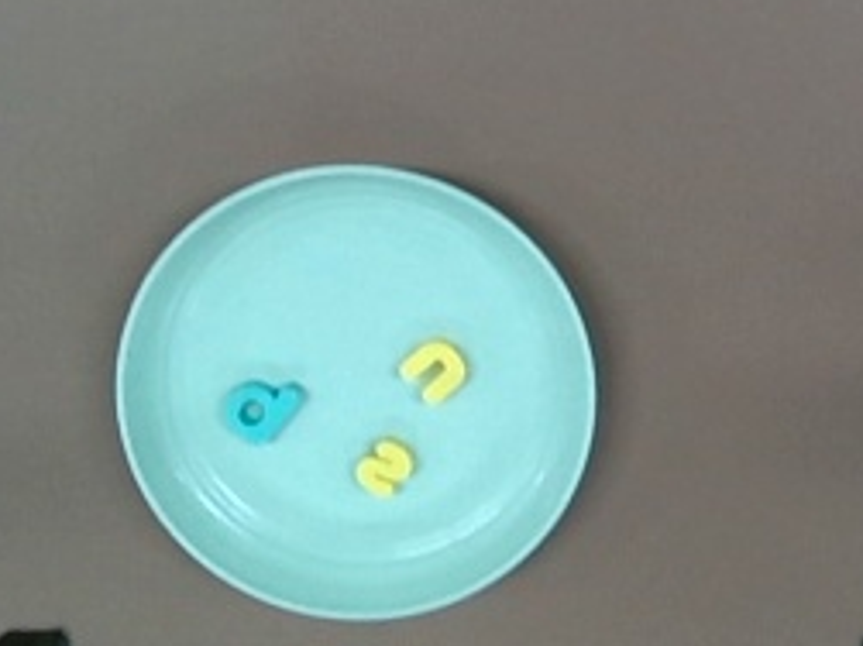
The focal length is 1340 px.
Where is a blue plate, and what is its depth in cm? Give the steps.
Location: (355, 383)
Edge pixels: (118, 391), (593, 391)
Size in pixels = 593 − 118 = 475 px
Actual size ≈ 19.7 cm
Depth = focal length × actual size ÷ size in pixels = 1340 × 19.7 ÷ 475 = 55.6 cm
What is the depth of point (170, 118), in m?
0.556
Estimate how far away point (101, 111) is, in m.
0.556
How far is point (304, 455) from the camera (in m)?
0.577
